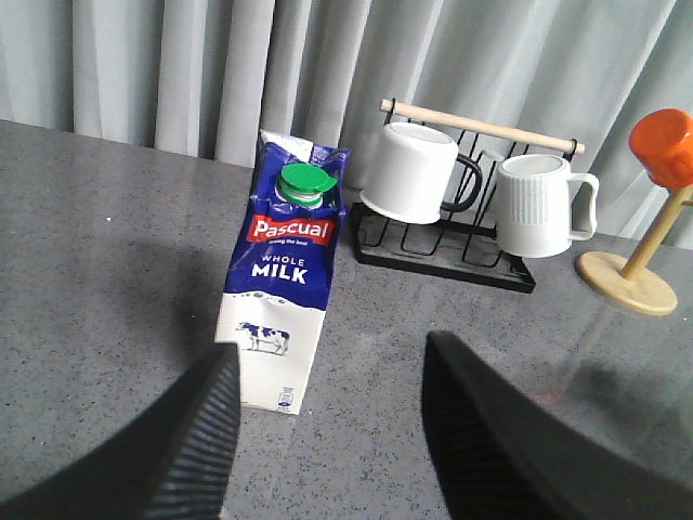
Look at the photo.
Give me a length estimate for the milk seen at (279, 284). Answer: 8.0 inches
Determine whether the milk seen at (279, 284) is narrower than 1.3 inches. Answer: no
the depth at the milk seen at (279, 284)? Answer: 14.1 inches
